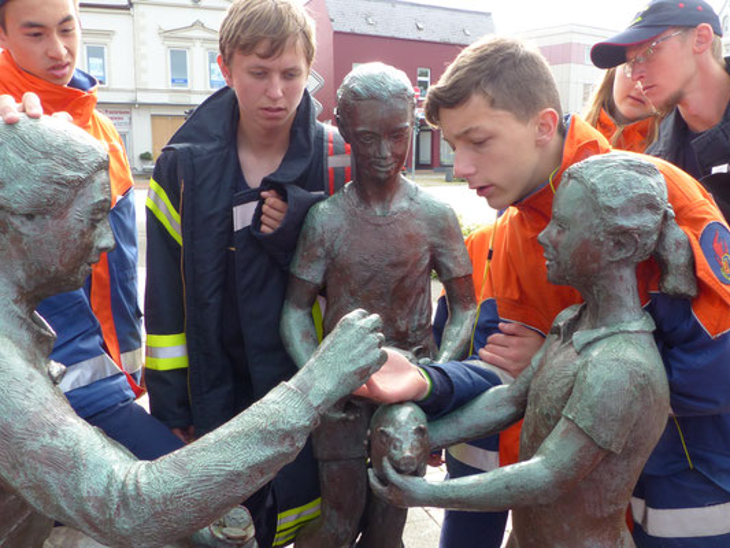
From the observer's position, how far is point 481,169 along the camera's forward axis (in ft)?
7.14

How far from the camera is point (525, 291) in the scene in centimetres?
231

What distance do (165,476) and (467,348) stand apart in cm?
126

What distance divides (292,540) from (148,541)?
138 centimetres

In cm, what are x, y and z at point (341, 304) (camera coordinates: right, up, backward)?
(-8, -10, -234)

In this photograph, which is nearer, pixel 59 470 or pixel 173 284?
pixel 59 470

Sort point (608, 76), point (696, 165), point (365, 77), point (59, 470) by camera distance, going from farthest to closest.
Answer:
point (608, 76)
point (696, 165)
point (365, 77)
point (59, 470)

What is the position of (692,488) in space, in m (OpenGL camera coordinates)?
(0.93, -0.61, -1.94)

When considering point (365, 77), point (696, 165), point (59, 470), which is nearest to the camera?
point (59, 470)

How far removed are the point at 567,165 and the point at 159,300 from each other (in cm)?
148

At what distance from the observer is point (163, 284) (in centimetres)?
254

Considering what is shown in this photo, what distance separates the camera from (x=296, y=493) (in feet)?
8.87

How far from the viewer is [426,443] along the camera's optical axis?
1845 mm

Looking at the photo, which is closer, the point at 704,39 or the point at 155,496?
the point at 155,496

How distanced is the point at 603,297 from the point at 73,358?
1.67 m

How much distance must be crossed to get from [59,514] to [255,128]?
151cm

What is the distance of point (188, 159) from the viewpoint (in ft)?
8.07

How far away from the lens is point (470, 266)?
2.43 m

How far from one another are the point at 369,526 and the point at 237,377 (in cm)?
73

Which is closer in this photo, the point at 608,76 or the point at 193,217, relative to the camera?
the point at 193,217

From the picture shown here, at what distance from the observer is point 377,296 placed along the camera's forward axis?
2.32 metres

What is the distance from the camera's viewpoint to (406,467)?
69.9 inches

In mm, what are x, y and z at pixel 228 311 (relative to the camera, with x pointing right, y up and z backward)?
(-493, -136, -2548)
